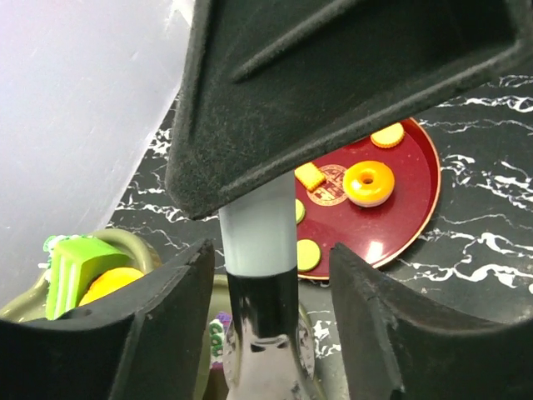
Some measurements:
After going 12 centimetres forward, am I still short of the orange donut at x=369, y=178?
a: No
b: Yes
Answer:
b
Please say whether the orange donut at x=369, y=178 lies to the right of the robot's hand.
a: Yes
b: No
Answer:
a
